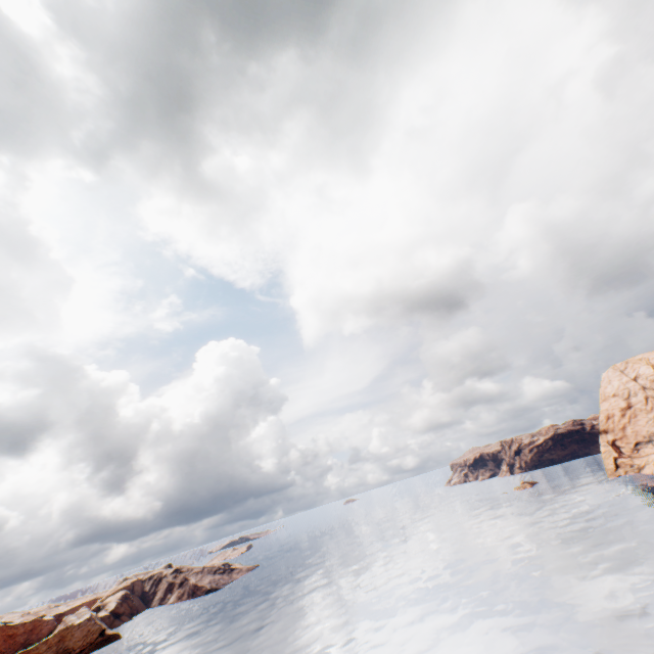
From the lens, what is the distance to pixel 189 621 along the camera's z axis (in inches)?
3130

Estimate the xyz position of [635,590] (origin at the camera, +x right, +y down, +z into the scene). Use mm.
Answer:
(33418, 28541, 35469)

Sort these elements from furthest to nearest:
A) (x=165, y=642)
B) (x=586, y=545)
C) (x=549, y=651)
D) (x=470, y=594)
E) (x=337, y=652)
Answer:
(x=165, y=642)
(x=586, y=545)
(x=470, y=594)
(x=337, y=652)
(x=549, y=651)

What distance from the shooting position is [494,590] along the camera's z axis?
45750 mm

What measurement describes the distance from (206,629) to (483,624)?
60789mm

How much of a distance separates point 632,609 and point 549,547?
81.3 feet

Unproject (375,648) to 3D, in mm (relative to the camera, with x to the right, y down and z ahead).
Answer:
(6012, 39804, 40500)

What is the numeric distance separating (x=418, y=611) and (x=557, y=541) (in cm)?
2848

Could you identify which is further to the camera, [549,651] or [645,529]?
[645,529]

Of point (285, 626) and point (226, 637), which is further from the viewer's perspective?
point (226, 637)

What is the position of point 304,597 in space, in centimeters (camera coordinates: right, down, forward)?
(-492, 5781, 6994)

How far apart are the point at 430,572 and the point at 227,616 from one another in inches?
1892

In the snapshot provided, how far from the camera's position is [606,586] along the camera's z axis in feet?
125

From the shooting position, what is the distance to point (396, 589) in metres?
57.8

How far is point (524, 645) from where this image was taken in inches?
1271

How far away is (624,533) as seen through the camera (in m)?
50.4

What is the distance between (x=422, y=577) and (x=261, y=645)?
29232mm

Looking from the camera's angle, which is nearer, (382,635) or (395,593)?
(382,635)

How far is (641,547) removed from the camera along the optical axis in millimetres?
44625

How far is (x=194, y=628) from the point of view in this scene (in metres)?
72.5

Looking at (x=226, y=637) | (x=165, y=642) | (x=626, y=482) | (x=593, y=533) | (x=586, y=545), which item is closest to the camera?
(x=586, y=545)

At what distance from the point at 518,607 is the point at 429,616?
11642 mm

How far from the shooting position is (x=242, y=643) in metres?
55.6
